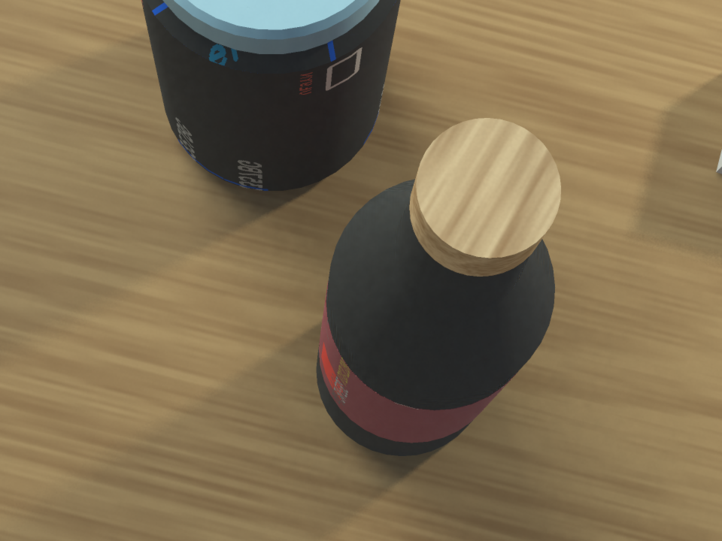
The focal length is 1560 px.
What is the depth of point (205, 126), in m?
0.50
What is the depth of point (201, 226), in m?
0.55
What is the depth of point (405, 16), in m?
0.57
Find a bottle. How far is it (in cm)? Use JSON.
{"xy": [440, 290], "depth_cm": 35.3}
